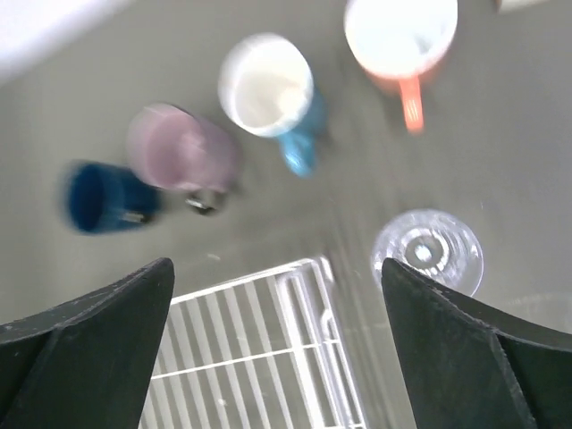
Query: Left or right: which way does the dish rack near <253, 357> travel to reach the navy mug near <121, 205> in this shot?
A. right B. left
Result: B. left
Query: Hey, the gripper's getting a bit close to the mauve mug near <177, 151> — which way should it scoot sideways to back off?
A. right B. left
Result: A. right
Query: Where is the mauve mug near <177, 151> vertically in the frame compared to the dish rack near <253, 357>, up or down?
A. down B. up
Result: B. up
Query: In the image, should the navy mug near <121, 205> move up or down to reach the dish rack near <253, 357>?
A. up B. down
Result: B. down
